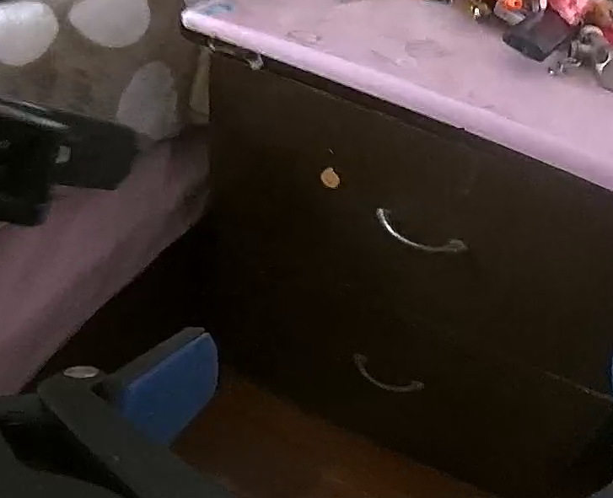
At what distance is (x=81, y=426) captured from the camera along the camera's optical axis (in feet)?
0.254

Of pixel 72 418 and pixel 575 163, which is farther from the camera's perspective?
pixel 575 163

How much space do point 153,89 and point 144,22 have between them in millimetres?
56

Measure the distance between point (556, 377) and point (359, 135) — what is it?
242 mm

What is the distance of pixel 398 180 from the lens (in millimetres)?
430

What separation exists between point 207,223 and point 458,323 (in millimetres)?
237

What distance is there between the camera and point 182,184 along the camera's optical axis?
534 millimetres

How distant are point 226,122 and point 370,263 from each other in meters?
0.157

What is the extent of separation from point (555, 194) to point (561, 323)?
0.108m

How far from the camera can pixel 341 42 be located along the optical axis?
425 mm

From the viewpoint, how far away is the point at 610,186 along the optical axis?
0.346 metres

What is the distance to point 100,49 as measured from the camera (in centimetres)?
44.7

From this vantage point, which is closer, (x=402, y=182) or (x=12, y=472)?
(x=12, y=472)

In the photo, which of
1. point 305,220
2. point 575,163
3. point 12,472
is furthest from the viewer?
point 305,220

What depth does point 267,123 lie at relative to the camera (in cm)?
46.1

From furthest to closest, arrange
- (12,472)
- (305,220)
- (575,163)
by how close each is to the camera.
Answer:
(305,220), (575,163), (12,472)

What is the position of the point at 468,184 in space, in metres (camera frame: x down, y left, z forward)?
(-0.042, -0.106, 0.402)

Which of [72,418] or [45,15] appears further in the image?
[45,15]

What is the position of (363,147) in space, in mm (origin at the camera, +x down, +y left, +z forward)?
(-70, -39, 429)

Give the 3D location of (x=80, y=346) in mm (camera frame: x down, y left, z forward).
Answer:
(82, 190, 497)

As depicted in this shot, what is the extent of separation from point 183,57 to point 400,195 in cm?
22.4

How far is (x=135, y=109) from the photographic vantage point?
484mm

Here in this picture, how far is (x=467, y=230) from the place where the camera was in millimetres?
422
